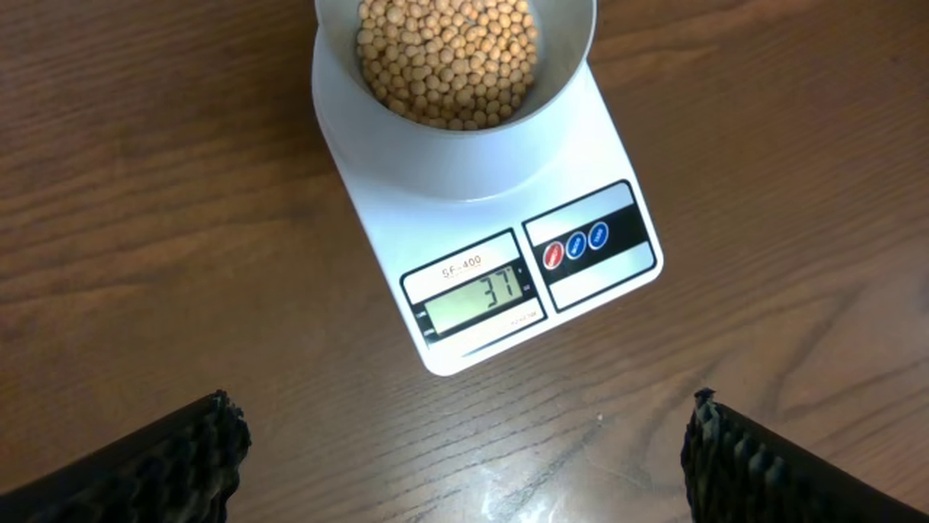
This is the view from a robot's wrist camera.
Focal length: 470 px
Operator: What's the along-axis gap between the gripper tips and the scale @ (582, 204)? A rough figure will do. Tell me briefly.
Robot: Close to 182 mm.
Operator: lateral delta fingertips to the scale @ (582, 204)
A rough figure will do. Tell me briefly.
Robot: 65 mm to the right, more or less.
